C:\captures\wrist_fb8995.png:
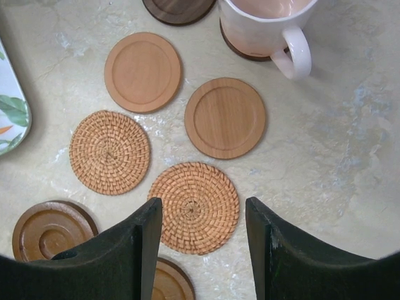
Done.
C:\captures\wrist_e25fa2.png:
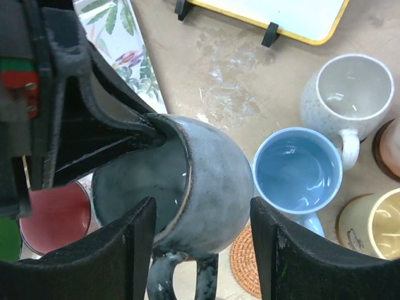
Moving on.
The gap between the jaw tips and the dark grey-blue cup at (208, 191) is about 7 mm.
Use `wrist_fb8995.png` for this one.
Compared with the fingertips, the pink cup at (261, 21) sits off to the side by 44 mm right.
